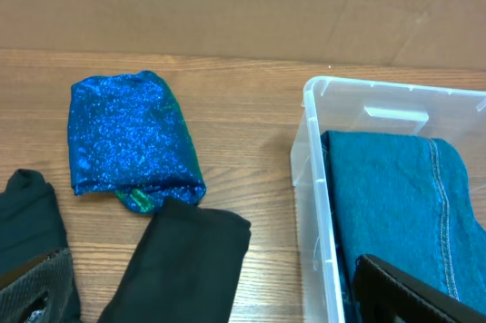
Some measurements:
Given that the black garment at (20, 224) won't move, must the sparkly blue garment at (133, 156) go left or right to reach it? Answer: Left
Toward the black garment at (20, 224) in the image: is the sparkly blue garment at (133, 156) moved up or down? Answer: Down
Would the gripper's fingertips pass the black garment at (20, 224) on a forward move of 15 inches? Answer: Yes
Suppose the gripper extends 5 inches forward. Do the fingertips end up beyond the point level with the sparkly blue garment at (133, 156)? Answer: No
